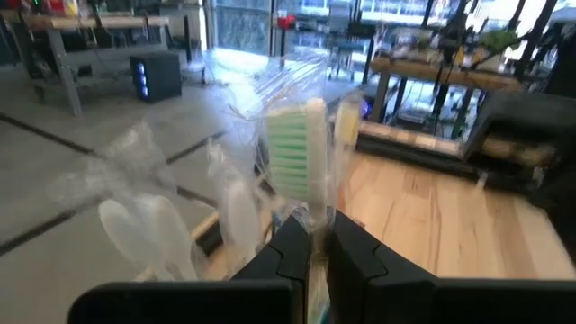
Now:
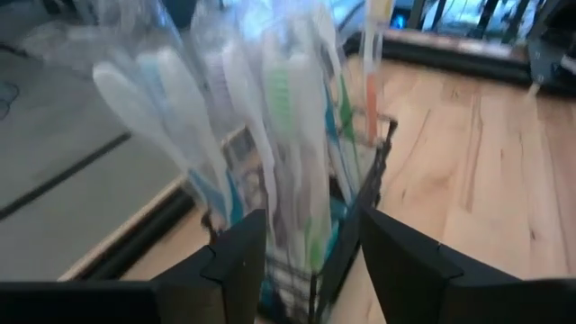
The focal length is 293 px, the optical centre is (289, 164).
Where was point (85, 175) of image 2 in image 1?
[35, 244]
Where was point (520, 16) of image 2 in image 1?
[466, 107]
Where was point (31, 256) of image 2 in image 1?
out of view
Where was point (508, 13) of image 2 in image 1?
[456, 104]
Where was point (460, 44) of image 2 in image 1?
[416, 140]
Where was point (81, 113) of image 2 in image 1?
[43, 176]
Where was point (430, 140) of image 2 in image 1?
[395, 232]
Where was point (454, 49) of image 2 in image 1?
[412, 144]
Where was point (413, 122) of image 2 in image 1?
[380, 212]
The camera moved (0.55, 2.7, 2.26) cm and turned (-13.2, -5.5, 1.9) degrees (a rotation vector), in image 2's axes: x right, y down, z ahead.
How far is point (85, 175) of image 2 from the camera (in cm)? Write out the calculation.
Same point in image 1: (35, 244)
Lens distortion: small
With the camera's turn undone = (35, 244) rotated by (13.2, 5.5, -1.9) degrees = (90, 178)
Parallax in x = 90 − 85 = 5 px, too small to triangulate
Estimated depth ≈ 157.7 cm
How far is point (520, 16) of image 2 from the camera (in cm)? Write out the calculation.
Same point in image 1: (466, 107)
Lens distortion: small
With the camera's turn undone = (466, 107) rotated by (13.2, 5.5, -1.9) degrees = (520, 18)
Parallax in y = 18 − 16 = 2 px, too small to triangulate
Estimated depth ≈ 242.7 cm
